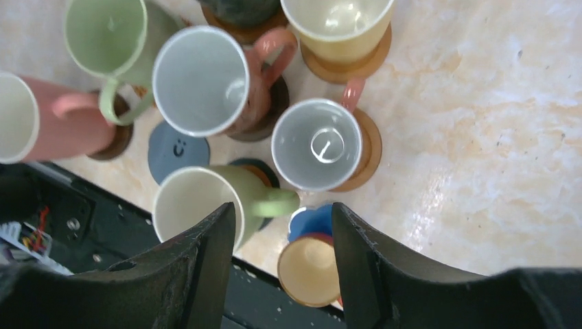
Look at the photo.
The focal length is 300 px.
Counting only the direction the gripper points, the bare wooden coaster seen at column 368, row 164 is ahead of the jaw tips by 11.3 centimetres.
Centering the tool tip on the bare wooden coaster seen at column 368, row 164 calls for a sideways translation of 8.2 centimetres to the right.
To reach the pink cup seen at column 55, row 128, the hand has to go left.
To be in line with the yellow cup seen at column 340, row 27, the fingertips should slide 5.5 centimetres to the right.
